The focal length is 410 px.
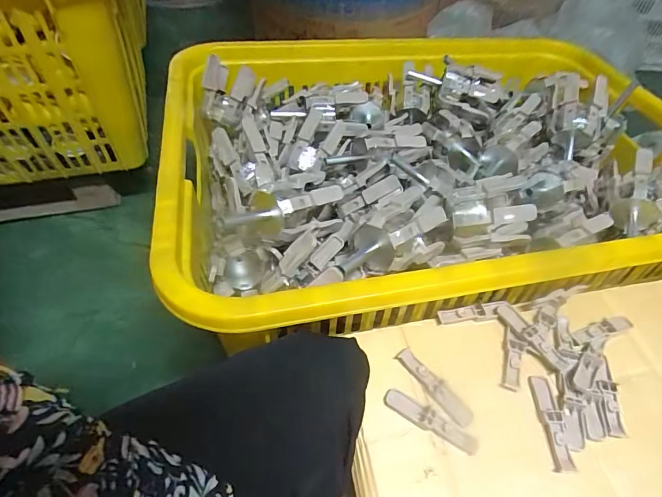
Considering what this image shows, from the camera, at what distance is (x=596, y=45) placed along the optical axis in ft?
4.786

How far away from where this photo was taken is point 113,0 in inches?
27.78

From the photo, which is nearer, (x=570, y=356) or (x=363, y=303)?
(x=363, y=303)

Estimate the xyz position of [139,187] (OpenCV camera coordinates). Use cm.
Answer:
(-47.5, -15.1, 105.1)

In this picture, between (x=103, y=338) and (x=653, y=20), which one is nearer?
(x=103, y=338)

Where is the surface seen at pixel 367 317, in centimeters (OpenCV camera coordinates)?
(4.4, 8.2, 48.1)

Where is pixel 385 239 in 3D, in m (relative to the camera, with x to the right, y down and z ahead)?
(0.066, -0.010, 0.480)

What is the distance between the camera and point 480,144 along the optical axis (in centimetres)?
68.0

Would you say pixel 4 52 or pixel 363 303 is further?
pixel 4 52

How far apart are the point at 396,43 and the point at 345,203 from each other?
1.348 ft

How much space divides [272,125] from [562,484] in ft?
2.041

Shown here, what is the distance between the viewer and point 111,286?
0.866 meters

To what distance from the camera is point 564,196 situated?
1.883 ft

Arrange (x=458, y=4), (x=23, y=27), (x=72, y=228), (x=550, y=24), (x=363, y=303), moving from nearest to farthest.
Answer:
(x=363, y=303)
(x=23, y=27)
(x=72, y=228)
(x=458, y=4)
(x=550, y=24)

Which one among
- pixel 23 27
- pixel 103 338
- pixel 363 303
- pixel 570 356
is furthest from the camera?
pixel 103 338

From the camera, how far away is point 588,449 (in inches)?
15.50

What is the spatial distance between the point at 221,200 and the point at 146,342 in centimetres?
33.1

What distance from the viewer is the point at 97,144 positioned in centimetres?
81.8

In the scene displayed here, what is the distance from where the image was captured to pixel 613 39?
143.2 cm

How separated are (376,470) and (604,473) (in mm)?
226

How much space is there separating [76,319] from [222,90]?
1.681 ft

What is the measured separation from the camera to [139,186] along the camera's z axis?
1051mm

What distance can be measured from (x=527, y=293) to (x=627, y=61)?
1.483 meters
